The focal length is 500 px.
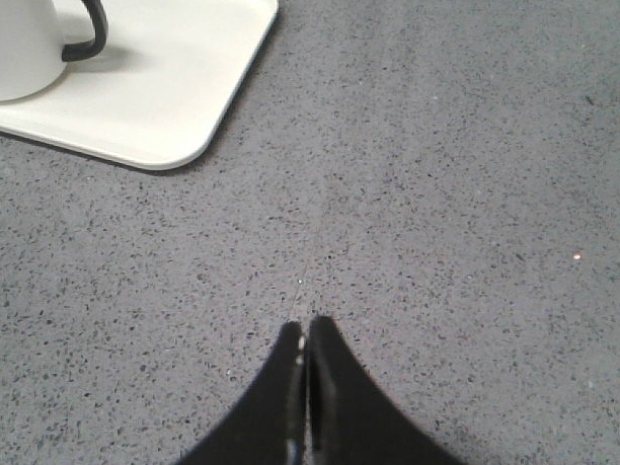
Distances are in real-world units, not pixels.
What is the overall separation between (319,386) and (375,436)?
0.064 feet

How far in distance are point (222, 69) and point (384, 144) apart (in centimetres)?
14.1

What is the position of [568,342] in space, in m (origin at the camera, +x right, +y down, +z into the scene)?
(0.142, 0.061, 0.280)

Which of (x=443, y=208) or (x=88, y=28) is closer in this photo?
(x=443, y=208)

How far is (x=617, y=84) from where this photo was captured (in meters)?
0.410

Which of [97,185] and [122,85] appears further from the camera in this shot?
[122,85]

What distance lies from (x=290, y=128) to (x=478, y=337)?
0.189 m

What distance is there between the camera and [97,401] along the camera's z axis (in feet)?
0.808

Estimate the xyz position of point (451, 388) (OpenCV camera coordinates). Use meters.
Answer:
(0.073, 0.080, 0.261)

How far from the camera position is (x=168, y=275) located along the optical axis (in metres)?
0.286

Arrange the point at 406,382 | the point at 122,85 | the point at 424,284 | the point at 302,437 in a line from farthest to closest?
the point at 122,85 > the point at 424,284 > the point at 406,382 > the point at 302,437

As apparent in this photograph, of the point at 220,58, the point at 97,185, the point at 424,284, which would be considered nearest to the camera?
the point at 424,284

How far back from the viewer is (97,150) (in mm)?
322

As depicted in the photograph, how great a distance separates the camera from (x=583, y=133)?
0.374 m

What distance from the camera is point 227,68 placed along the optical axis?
388 millimetres

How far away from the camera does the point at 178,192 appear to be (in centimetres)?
31.9

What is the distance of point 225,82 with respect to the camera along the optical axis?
379 millimetres

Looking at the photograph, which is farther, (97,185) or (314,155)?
(314,155)

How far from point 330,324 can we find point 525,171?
287 mm

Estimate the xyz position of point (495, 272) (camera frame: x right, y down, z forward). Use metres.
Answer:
(0.111, 0.024, 0.302)

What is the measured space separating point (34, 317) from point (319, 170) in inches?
7.46

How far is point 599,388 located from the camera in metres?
0.267

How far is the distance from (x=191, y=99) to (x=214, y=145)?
0.048 meters
